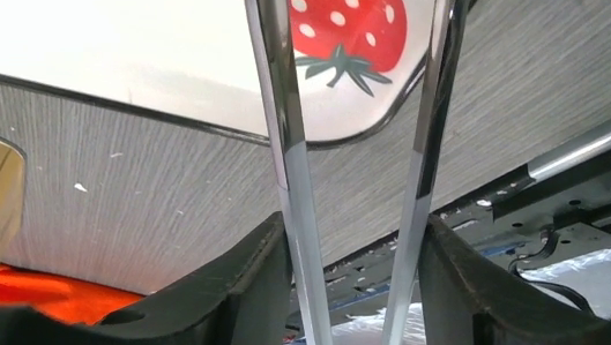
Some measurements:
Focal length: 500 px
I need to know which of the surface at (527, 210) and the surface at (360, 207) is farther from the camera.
The surface at (360, 207).
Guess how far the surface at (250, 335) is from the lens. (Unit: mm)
92 mm.
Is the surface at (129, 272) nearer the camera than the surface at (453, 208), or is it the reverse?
The surface at (453, 208).
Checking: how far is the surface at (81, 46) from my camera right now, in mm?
198 mm.
